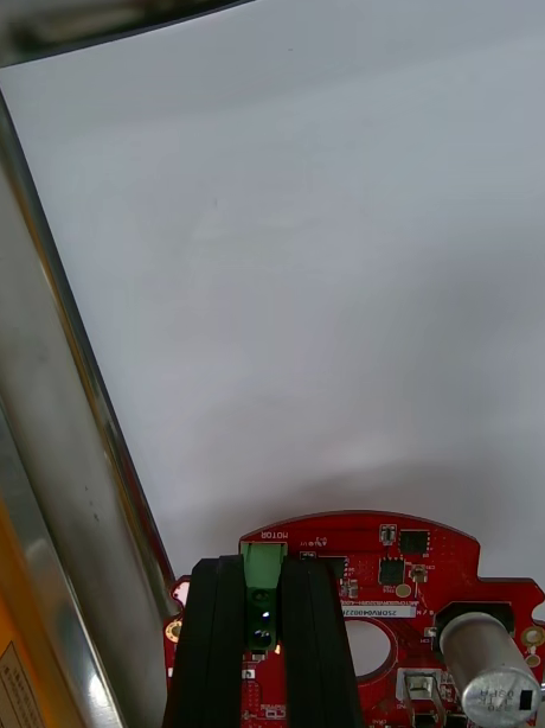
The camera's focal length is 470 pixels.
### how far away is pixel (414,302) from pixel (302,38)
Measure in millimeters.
74

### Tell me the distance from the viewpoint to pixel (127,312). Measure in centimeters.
12.8

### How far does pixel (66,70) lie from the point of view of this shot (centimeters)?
11.4

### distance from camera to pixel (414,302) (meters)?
0.129

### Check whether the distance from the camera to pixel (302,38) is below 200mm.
Yes.

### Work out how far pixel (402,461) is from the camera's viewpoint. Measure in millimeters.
139

